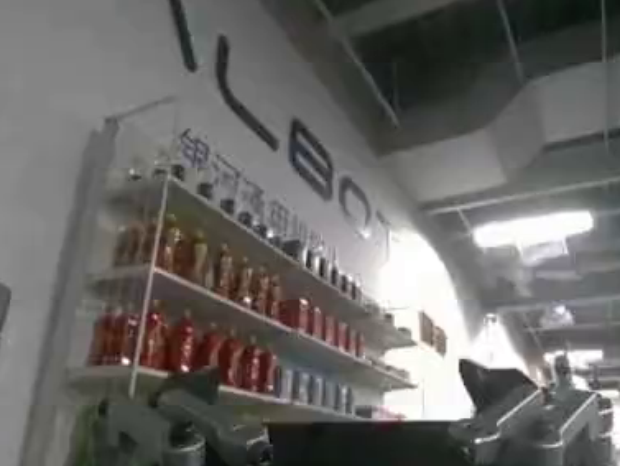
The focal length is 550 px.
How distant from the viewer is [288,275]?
2551mm

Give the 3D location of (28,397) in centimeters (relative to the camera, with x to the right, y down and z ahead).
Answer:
(-84.7, 49.5, 163.3)

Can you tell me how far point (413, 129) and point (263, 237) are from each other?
10.449 ft

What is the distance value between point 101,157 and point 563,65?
3978 millimetres

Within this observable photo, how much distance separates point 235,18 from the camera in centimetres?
319.2

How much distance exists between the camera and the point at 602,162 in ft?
18.231

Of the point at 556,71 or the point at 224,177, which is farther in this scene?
the point at 556,71

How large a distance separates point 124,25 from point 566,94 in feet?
13.045

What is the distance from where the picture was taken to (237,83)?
3.089 meters

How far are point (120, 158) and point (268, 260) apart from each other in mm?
754

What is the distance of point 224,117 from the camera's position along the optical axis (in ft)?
9.514

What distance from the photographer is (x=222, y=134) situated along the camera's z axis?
2858 mm

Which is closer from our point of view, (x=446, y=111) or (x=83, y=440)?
(x=83, y=440)

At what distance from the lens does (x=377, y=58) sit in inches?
195.63

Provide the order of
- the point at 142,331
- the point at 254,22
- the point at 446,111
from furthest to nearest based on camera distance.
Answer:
the point at 446,111
the point at 254,22
the point at 142,331

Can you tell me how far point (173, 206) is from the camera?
1934 mm

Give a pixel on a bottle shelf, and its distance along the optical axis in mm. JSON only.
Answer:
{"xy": [221, 318], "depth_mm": 2062}

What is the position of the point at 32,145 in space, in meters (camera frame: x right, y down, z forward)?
(-0.923, -0.288, 1.822)
